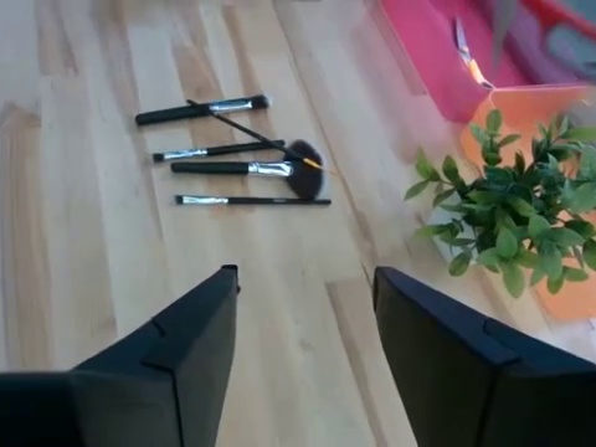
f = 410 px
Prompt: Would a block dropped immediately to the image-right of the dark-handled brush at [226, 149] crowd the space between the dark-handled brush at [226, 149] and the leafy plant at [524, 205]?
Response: Yes.

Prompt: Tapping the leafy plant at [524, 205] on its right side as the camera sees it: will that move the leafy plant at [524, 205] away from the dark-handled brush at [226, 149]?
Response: No.

